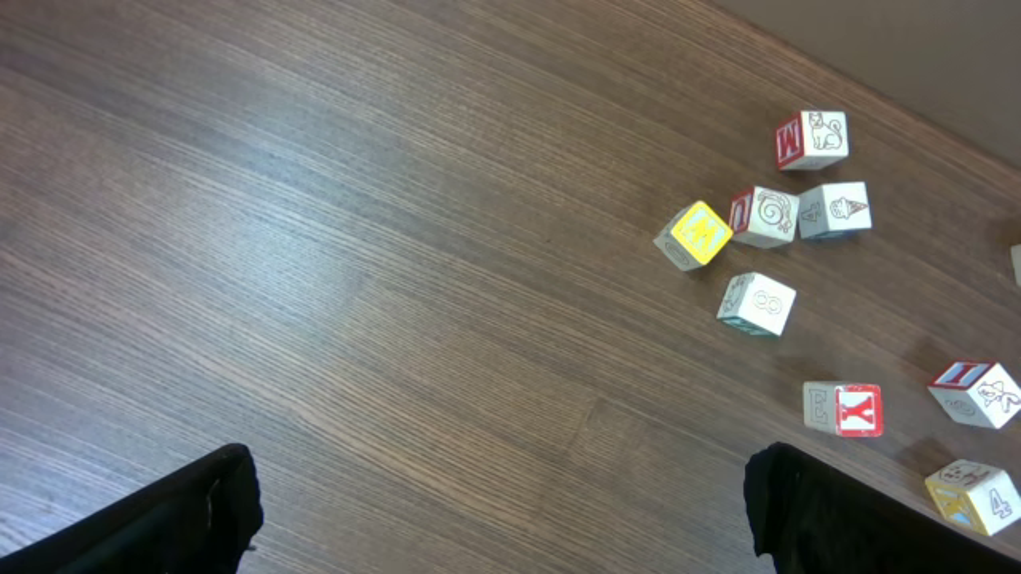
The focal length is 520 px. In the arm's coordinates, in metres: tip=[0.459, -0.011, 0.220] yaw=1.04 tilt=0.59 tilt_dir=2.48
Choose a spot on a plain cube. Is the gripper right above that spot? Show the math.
Plain cube: at (763, 208)
Going straight down, the gripper lands at: (477, 389)
Gap right in the image ≈ 0.174 m
Gap up in the image ≈ 0.113 m
Image right, in the arm's axes = (cos(yaw), sin(yaw)) = (cos(1.04), sin(1.04)) = (0.506, 0.862)
Image up, in the arm's axes = (-sin(yaw), cos(yaw)) = (-0.862, 0.506)
Move = gap right · image right + gap up · image up = 0.174 · (0.506, 0.862) + 0.113 · (-0.862, 0.506) = (-0.009, 0.207) m
Goal = tip + move = (0.459, -0.011) + (-0.009, 0.207) = (0.450, 0.196) m
Distance to move = √((-0.009)² + 0.207²) = 0.207 m
Lined up (within 0.02 m)? 0.207 ≥ 0.02, so no
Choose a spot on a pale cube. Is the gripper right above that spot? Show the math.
Pale cube: at (756, 305)
Going straight down, the gripper lands at: (477, 389)
Gap right in the image ≈ 0.166 m
Gap up in the image ≈ 0.052 m
Image right, in the arm's axes = (cos(yaw), sin(yaw)) = (cos(1.04), sin(1.04)) = (0.506, 0.862)
Image up, in the arm's axes = (-sin(yaw), cos(yaw)) = (-0.862, 0.506)
Move = gap right · image right + gap up · image up = 0.166 · (0.506, 0.862) + 0.052 · (-0.862, 0.506) = (0.039, 0.169) m
Goal = tip + move = (0.459, -0.011) + (0.039, 0.169) = (0.498, 0.158) m
Distance to move = √(0.039² + 0.169²) = 0.173 m
Lined up (within 0.02 m)? 0.173 ≥ 0.02, so no
